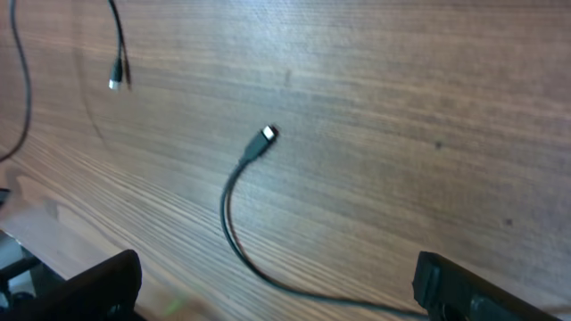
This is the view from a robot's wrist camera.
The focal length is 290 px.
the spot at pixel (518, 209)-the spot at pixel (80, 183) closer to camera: The spot at pixel (518, 209)
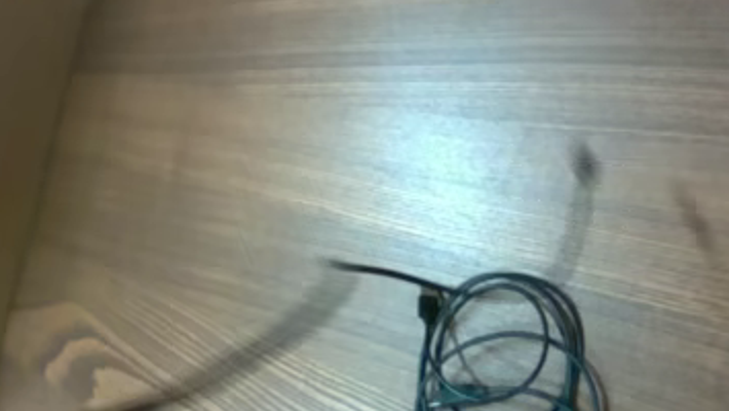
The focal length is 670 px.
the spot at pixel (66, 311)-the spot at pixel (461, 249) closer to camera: The spot at pixel (461, 249)
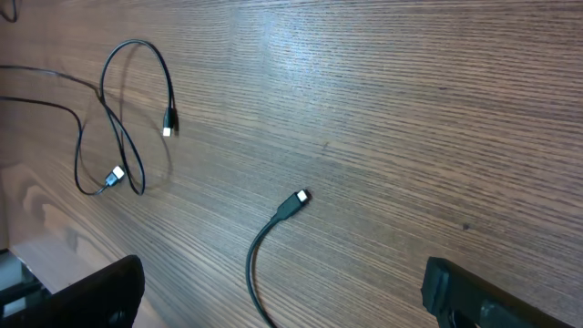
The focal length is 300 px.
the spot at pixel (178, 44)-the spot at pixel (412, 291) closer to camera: The spot at pixel (412, 291)
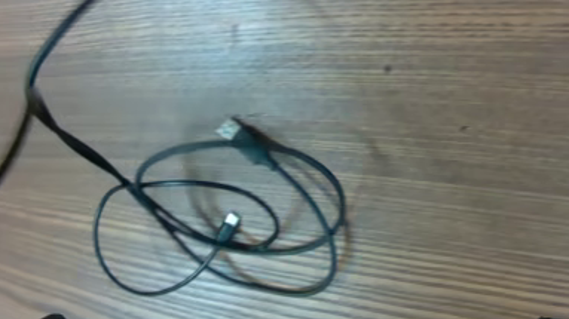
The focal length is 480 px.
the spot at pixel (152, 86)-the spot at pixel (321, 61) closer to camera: The spot at pixel (321, 61)
